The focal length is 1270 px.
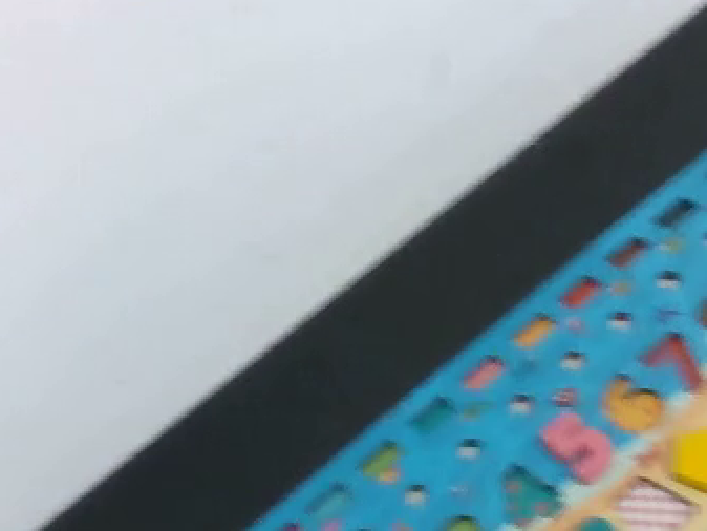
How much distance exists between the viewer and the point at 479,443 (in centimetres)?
70.3

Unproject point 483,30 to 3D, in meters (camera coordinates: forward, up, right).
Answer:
(0.794, 0.145, 0.080)

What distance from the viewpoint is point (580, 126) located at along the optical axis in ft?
2.821

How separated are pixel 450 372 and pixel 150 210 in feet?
0.651

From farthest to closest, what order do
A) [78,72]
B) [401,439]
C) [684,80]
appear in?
1. [684,80]
2. [401,439]
3. [78,72]

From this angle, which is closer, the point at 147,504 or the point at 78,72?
the point at 78,72

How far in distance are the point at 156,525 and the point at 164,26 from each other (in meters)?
0.290

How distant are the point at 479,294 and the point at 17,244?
28.5cm

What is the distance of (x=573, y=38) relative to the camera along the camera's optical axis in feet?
2.792

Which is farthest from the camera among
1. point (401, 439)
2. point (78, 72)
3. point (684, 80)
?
point (684, 80)

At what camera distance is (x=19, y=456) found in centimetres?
71.9

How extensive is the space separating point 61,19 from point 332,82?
186 millimetres

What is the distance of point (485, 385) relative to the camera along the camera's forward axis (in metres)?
0.728

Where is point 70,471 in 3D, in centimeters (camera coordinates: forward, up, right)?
(75.0, -12.2, -16.7)

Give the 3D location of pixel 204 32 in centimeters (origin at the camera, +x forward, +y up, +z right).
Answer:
(65.0, 11.8, -7.6)

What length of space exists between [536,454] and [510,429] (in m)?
0.022

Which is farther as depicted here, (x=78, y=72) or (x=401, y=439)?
(x=401, y=439)

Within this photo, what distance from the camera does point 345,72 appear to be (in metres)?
0.733

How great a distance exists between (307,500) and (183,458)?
95 mm

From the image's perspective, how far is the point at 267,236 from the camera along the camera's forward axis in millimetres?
762

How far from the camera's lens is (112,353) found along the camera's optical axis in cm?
72.6

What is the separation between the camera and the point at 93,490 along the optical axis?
76.8cm

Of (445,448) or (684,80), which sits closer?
(445,448)
